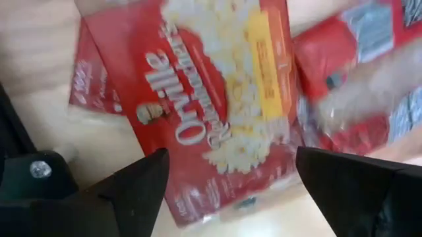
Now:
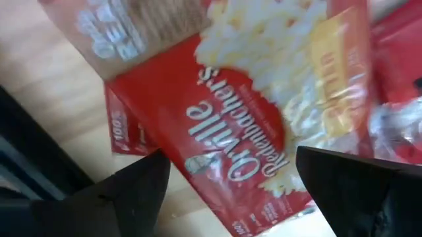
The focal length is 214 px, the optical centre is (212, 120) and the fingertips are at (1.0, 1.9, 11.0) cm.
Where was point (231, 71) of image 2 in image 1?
[187, 32]
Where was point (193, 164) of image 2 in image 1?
[145, 114]
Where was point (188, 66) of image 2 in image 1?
[154, 18]
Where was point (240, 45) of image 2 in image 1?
[196, 12]
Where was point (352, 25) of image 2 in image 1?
[277, 22]
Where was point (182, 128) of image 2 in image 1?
[141, 71]
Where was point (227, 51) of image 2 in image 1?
[185, 14]
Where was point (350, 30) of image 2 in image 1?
[276, 25]
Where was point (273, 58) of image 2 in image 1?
[220, 31]
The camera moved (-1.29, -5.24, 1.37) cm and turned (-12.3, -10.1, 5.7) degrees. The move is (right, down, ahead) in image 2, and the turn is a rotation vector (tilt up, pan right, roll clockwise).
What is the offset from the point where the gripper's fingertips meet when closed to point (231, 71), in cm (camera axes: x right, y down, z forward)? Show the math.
Same point in image 1: (187, 32)
Lens distortion: small
With the camera's turn undone = (187, 32) rotated by (12.3, 10.1, -5.7) degrees = (212, -25)
Shift in y = -25 - 71 = -96 px
Pixels from centre = -25 - 120 = -145 px
Depth = (focal length × move down - pixels from centre × move ahead) / shift = (214 × (-5.24) - (-145) × 1.37) / (-96) = (-1121.36 - (-198.65)) / (-96) = -922.71 / (-96) = 9.6 cm
Right of the camera = (x - centre x) × depth / focal length = (231 - 212) × 9.6 / 214 = 0.9 cm
Down from the camera = (y - centre y) × depth / focal length = (71 - 120) × 9.6 / 214 = -2.2 cm
From the fingertips = (right, down, depth) - fingertips = (0.9, -2.2, 9.6) - (1.0, 1.9, 11.0) = (-0.1, -4.1, -1.4) cm
Between the fingers? no
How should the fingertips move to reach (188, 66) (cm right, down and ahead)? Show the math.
Same point in image 1: (154, 18)
Lens distortion: small
With the camera's turn undone = (154, 18) rotated by (12.3, 10.1, -5.7) degrees = (175, -35)
Shift in y = -35 - 66 = -101 px
Pixels from centre = -35 - 120 = -155 px
Depth = (focal length × move down - pixels from centre × move ahead) / shift = (214 × (-5.24) - (-155) × 1.37) / (-101) = (-1121.36 - (-212.35)) / (-101) = -909.01 / (-101) = 9.0 cm
Right of the camera = (x - centre x) × depth / focal length = (188 - 212) × 9.0 / 214 = -1.0 cm
Down from the camera = (y - centre y) × depth / focal length = (66 - 120) × 9.0 / 214 = -2.3 cm
From the fingertips = (right, down, depth) - fingertips = (-1.0, -2.3, 9.0) - (1.0, 1.9, 11.0) = (-2.0, -4.2, -2.0) cm
Between the fingers? no
